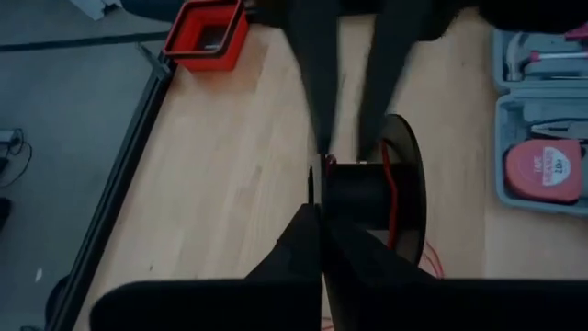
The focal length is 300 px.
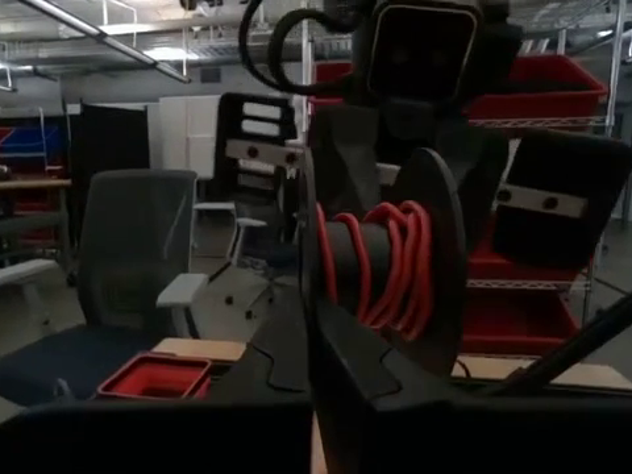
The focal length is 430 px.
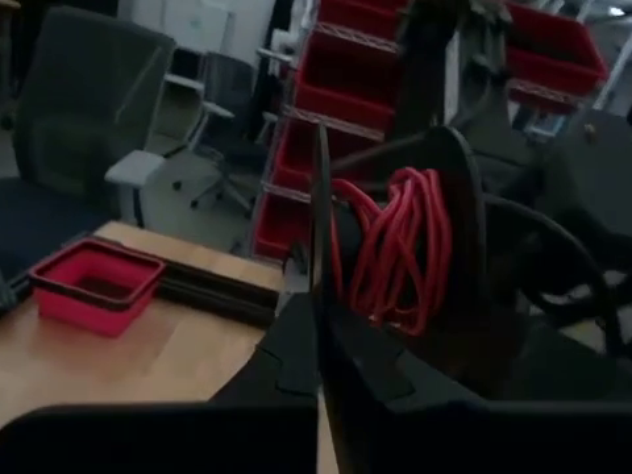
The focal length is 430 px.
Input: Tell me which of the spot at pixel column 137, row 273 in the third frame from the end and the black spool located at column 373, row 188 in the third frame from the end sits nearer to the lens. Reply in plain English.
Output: In the comparison between the spot at pixel column 137, row 273 in the third frame from the end and the black spool located at column 373, row 188 in the third frame from the end, the closer to the camera is the black spool located at column 373, row 188 in the third frame from the end.
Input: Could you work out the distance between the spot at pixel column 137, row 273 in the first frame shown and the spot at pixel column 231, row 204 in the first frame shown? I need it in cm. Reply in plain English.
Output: In the real scene, the spot at pixel column 137, row 273 in the first frame shown and the spot at pixel column 231, row 204 in the first frame shown are separated by 15.5 cm, point to point.
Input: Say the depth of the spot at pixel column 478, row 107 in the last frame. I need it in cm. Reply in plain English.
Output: The spot at pixel column 478, row 107 in the last frame lies at roughly 32.1 cm from the camera.
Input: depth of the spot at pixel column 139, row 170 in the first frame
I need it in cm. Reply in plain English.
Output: The spot at pixel column 139, row 170 in the first frame lies at roughly 45.8 cm from the camera.
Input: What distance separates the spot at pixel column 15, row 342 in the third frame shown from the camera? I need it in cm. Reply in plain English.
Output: The spot at pixel column 15, row 342 in the third frame shown has a depth from the camera of 39.7 cm.
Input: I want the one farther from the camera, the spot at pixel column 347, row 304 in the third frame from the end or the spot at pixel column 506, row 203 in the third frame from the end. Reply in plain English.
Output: Between the spot at pixel column 347, row 304 in the third frame from the end and the spot at pixel column 506, row 203 in the third frame from the end, the greater distance from the camera belongs to the spot at pixel column 506, row 203 in the third frame from the end.
